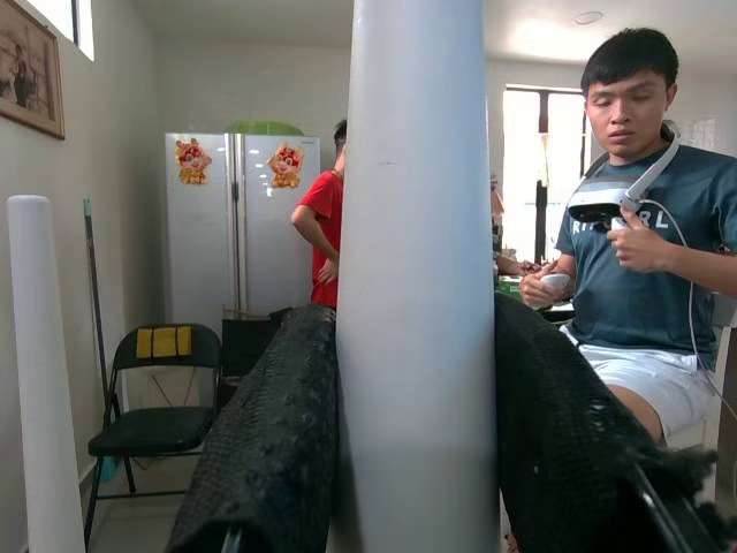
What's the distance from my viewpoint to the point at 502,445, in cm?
Its depth is about 7.8 cm.
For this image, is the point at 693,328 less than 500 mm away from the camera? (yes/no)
no
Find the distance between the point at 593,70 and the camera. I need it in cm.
Depth: 109.3 cm.
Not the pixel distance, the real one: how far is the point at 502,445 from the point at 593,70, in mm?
About 1239 mm, straight-line.
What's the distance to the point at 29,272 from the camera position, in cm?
It's 38.9 cm away.
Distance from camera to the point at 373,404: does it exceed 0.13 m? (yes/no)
no
